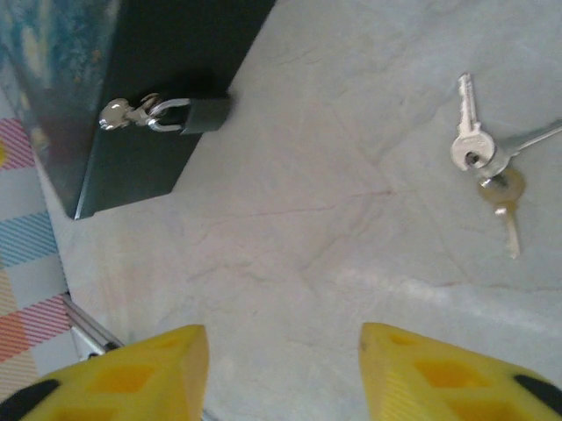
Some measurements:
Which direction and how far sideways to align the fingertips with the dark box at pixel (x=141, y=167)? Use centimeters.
left by 10.2 cm
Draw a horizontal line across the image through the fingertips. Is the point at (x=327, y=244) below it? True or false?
false
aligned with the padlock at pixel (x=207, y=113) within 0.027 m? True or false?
false
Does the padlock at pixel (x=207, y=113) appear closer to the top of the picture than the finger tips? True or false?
true
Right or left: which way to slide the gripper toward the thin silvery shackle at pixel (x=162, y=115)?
left
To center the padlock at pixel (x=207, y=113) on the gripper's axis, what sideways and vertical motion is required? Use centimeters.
left by 4.7 cm, up by 3.1 cm
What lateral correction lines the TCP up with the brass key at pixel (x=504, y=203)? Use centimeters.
right by 9.5 cm
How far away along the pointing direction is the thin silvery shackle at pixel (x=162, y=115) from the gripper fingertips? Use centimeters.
14.5 cm
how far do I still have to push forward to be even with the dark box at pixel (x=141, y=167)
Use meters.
0.173 m
